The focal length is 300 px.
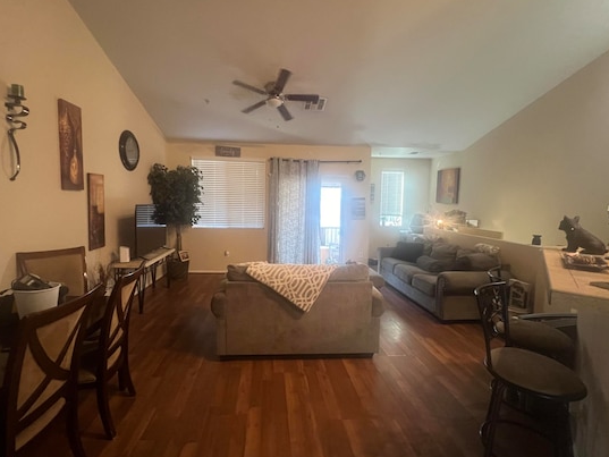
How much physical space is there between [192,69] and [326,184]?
3.37m

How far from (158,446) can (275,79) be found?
157 inches

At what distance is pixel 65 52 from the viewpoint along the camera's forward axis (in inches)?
109

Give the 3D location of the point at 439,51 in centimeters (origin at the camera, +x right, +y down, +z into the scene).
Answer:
(158, -209, 349)

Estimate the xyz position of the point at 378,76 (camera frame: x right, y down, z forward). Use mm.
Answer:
(975, -2039, 3934)

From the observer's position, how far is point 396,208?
754 cm

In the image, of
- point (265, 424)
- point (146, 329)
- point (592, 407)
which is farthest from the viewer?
point (146, 329)

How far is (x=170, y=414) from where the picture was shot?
2.03m

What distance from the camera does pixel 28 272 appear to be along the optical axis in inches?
90.7

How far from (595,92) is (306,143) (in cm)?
424

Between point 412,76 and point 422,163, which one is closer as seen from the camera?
point 412,76

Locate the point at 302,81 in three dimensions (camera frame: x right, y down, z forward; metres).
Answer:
(-0.04, -2.02, 3.97)

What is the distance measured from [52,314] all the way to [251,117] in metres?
4.44

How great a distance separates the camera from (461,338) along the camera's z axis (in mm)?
3424

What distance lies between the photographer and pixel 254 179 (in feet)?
19.9

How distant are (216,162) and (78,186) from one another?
10.1ft

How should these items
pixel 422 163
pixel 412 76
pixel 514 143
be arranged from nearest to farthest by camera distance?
1. pixel 412 76
2. pixel 514 143
3. pixel 422 163

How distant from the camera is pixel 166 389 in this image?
229 centimetres

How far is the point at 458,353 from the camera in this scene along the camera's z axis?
307 centimetres

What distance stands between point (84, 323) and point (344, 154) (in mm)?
5574

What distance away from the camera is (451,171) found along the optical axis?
6670mm

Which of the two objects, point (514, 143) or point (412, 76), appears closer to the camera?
point (412, 76)

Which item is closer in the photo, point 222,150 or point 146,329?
point 146,329
